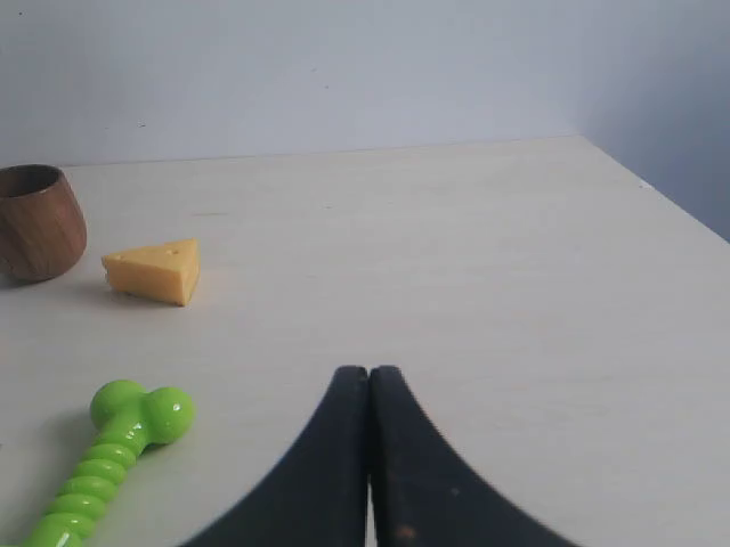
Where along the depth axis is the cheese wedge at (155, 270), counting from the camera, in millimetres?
417 millimetres

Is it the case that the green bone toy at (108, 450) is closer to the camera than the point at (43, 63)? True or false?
true

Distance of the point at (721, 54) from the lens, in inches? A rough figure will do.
27 inches

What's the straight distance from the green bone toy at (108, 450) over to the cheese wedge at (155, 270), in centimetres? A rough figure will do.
16 centimetres

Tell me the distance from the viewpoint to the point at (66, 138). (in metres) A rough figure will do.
0.63 metres

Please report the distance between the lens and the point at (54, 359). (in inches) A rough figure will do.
15 inches

